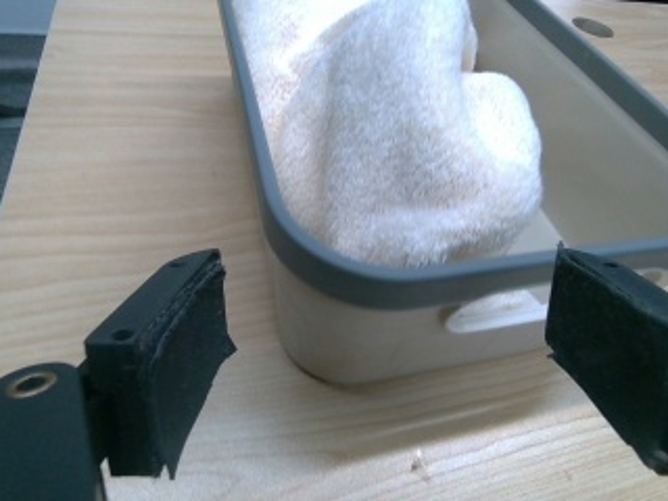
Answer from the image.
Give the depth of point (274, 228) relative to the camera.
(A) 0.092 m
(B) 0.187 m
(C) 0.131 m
C

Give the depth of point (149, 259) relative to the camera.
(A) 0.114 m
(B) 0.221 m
B

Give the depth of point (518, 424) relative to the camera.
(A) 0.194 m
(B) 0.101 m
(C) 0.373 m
A

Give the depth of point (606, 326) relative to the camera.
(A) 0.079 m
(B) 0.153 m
A

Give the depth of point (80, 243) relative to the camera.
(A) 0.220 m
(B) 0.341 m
A

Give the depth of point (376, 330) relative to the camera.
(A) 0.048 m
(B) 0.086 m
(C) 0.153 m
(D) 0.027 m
C

